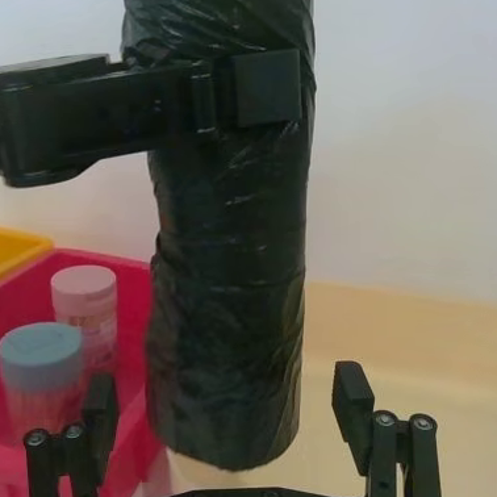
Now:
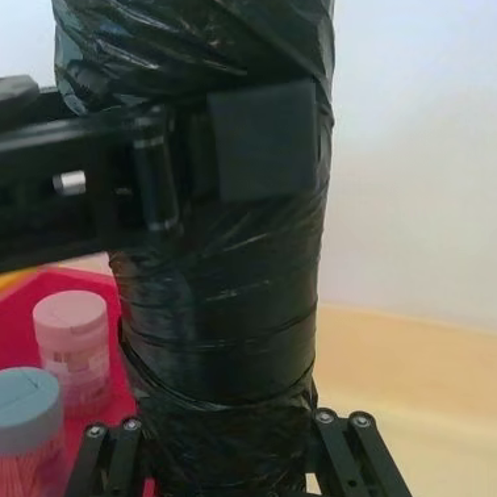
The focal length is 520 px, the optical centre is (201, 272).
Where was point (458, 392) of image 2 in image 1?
[427, 356]
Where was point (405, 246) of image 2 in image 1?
[380, 229]
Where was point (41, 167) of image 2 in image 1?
[136, 90]
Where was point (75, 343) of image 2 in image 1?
[89, 308]
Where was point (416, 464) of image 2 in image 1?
hidden
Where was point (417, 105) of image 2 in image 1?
[389, 103]
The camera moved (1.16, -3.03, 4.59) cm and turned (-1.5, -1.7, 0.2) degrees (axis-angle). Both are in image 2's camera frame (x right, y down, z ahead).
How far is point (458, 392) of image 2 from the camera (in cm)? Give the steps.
Same point in image 1: (427, 356)
Lens distortion: small
With the camera's turn undone = (427, 356) rotated by (1.5, 1.7, -0.2) degrees = (445, 342)
Shift in y = 342 − 392 = -50 px
Pixels from centre = 342 − 272 = 70 px
Depth = (focal length × move down − pixels from centre × move ahead) ÷ shift = (520 × (-3.03) − 70 × 4.59) ÷ (-50) = (-1575.6 − 321.3) ÷ (-50) = -1896.9 ÷ (-50) = 37.9 cm
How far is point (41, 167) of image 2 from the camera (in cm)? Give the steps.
Same point in image 1: (136, 90)
Lens distortion: small
With the camera's turn undone = (136, 90) rotated by (1.5, 1.7, -0.2) degrees = (150, 75)
Shift in x = 150 − 41 = 109 px
Pixels from centre = 150 − 201 = -51 px
Depth = (focal length × move right − pixels from centre × move ahead) ÷ shift = (520 × 1.16 − (-51) × 4.59) ÷ 109 = (603.2 − (-234.09)) ÷ 109 = 837.29 ÷ 109 = 7.7 cm
